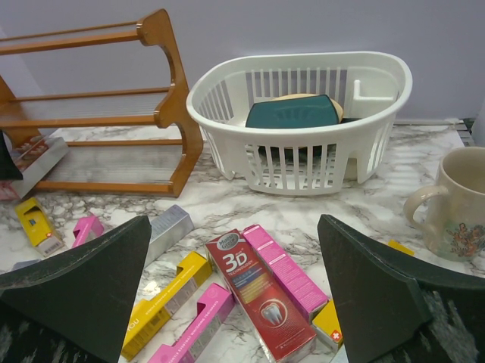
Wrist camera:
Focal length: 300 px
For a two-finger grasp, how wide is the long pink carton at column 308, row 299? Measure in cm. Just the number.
3.4
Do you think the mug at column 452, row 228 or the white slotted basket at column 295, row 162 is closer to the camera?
mug
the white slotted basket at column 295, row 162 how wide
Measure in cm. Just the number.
30.1
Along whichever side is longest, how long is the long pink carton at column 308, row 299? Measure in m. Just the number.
0.158
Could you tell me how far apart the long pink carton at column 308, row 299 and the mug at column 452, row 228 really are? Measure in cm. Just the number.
20.4
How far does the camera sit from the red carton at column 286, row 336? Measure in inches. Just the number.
13.0
